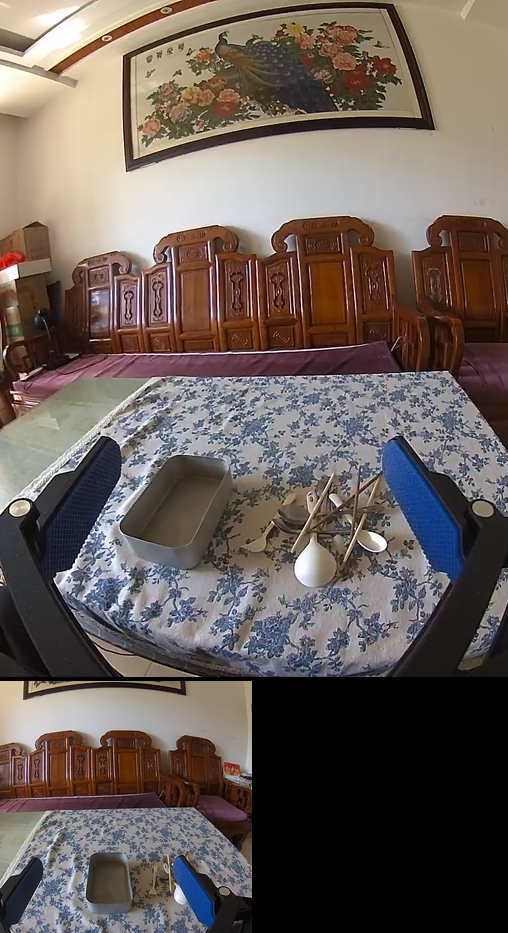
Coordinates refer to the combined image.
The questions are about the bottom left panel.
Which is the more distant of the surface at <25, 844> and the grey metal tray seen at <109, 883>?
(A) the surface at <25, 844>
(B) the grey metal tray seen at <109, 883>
(A)
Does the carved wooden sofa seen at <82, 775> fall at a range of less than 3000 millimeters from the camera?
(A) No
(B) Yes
(B)
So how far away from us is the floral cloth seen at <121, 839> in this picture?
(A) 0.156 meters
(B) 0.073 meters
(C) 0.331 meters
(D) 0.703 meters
(D)
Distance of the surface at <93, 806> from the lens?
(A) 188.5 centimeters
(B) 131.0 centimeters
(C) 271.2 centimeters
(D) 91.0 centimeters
(B)
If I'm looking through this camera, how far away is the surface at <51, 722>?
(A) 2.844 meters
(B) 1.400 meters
(B)
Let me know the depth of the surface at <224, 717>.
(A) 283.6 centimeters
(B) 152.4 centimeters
(B)
